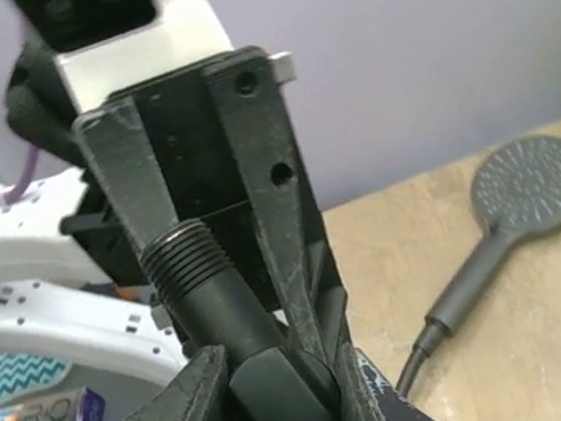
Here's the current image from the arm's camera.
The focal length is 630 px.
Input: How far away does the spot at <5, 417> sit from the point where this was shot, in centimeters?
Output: It's roughly 70.4 centimeters from the lens.
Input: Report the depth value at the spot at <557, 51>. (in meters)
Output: 0.705 meters from the camera.
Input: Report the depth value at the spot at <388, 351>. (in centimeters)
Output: About 61.4 centimeters from the camera.
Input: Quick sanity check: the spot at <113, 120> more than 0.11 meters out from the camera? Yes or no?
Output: yes
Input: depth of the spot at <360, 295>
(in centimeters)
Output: Estimated at 67.3 centimeters.
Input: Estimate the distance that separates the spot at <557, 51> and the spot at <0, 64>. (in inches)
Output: Roughly 23.1 inches in a straight line.
